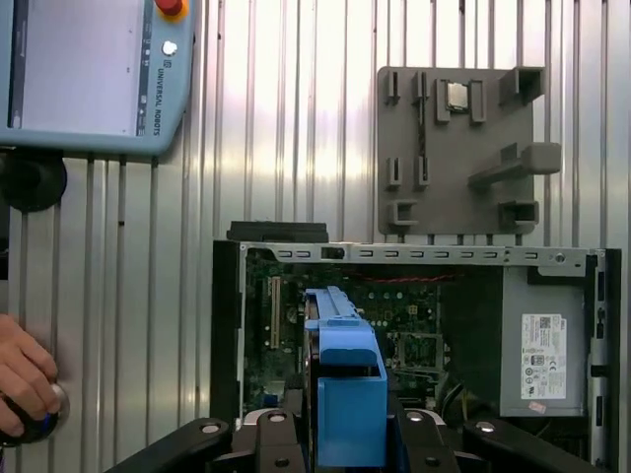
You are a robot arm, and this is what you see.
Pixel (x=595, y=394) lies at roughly 34.8 cm from the camera.
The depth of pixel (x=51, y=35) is 46.9 cm.
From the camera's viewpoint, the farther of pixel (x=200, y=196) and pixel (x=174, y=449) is pixel (x=200, y=196).
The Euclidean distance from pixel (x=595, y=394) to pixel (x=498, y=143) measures 31.4 cm.
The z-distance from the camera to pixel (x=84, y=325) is 49.1 cm.
